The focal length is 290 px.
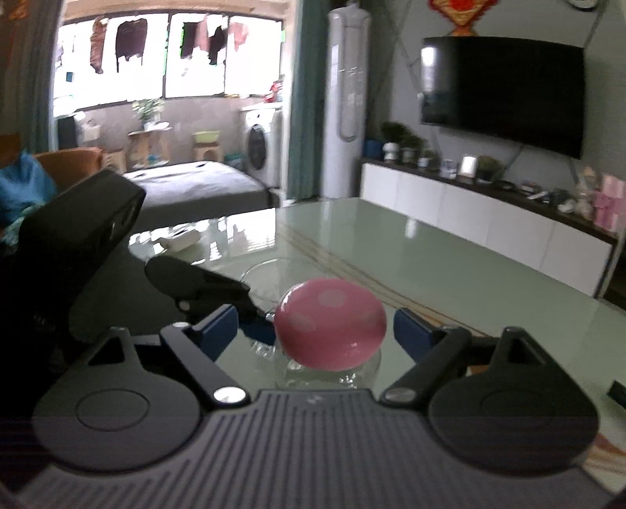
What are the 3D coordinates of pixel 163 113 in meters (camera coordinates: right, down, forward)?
(-1.495, -1.308, 2.346)

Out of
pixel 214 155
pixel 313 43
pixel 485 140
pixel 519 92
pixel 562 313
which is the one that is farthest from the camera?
pixel 214 155

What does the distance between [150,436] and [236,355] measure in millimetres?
290

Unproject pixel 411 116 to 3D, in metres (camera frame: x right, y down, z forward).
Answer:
(0.721, -1.010, 2.005)

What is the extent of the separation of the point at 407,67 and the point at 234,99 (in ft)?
5.749

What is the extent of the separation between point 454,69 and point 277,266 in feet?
6.213

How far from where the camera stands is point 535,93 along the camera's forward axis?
3.782 ft

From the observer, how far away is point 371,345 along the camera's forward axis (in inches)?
4.79

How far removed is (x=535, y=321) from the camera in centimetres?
35.1

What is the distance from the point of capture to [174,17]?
6.670 ft

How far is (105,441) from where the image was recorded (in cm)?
3.5

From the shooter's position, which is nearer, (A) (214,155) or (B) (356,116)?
(B) (356,116)

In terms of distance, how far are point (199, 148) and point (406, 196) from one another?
1.960m

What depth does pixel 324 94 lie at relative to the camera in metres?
2.172

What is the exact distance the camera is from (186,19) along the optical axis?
210.7 cm

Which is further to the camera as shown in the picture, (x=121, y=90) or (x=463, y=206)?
(x=121, y=90)

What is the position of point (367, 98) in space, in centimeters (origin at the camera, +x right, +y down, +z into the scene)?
(42.4, -126.9, 223.8)

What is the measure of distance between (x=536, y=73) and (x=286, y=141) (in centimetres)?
187.3

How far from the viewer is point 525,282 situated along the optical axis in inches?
17.90

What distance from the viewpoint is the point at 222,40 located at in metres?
2.400

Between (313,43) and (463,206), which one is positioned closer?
(463,206)

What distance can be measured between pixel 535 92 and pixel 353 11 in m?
1.576

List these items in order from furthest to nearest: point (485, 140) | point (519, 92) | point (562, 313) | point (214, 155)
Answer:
point (214, 155), point (485, 140), point (519, 92), point (562, 313)
